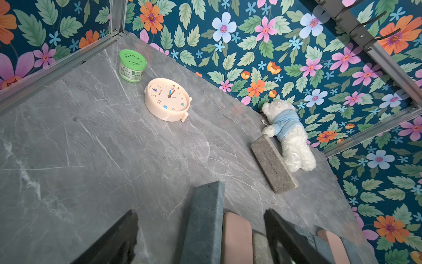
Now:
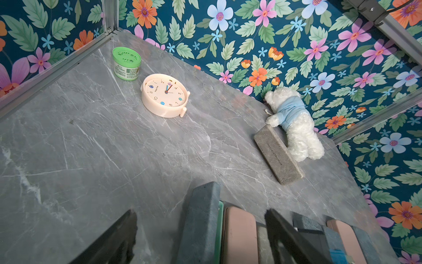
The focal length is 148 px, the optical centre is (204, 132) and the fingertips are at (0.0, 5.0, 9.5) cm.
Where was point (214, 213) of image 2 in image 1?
[220, 212]
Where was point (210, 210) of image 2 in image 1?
[217, 208]
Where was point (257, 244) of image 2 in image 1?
[252, 251]
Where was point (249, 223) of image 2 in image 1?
[245, 229]
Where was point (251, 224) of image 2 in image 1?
[247, 229]
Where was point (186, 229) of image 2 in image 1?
[190, 227]
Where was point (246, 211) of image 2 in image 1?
[242, 217]
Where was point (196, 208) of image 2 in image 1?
[201, 206]
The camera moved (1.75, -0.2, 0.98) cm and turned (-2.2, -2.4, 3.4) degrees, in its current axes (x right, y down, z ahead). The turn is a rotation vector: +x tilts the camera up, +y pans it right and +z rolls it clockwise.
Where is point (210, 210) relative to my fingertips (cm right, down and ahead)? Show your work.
Same point in image 1: (217, 208)
Lens distortion: small, but non-square pixels can throw off triangulation
Depth ≈ 22.8 cm
Right of the camera ≈ 1.0 cm
Down from the camera ≈ 11.2 cm
From the fingertips = (right, down, depth) − fingertips = (1.0, 11.2, 22.8) − (0.0, 5.0, 9.5) = (1.0, 6.2, 13.3) cm
Is that point where the fingertips would close? no
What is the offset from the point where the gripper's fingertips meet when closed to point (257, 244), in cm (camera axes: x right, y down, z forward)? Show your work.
Same point in image 1: (252, 251)
Lens distortion: small
Corrected for the turn = (252, 251) rotated by (2.2, 2.4, -3.4) degrees = (264, 240)
Disparity in x = 264 − 257 = 7 px, too small to triangulate
Depth ≈ 28.2 cm
Right of the camera ≈ 10.1 cm
Down from the camera ≈ 20.1 cm
From the fingertips = (right, down, depth) − fingertips = (10.1, 20.1, 28.2) − (0.0, 5.0, 9.5) = (10.1, 15.1, 18.7) cm
Is that point where the fingertips would close? no
